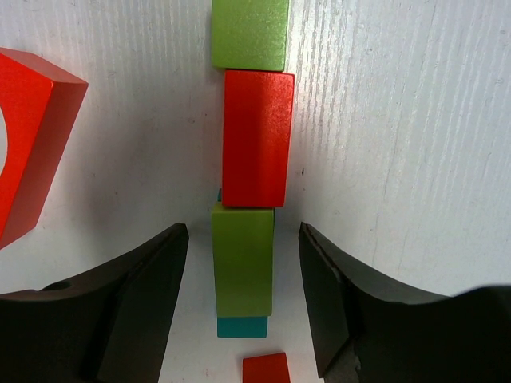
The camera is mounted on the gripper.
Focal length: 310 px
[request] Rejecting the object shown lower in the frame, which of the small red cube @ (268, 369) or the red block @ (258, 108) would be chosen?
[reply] the red block
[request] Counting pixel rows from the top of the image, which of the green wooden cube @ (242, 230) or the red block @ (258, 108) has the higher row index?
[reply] the green wooden cube
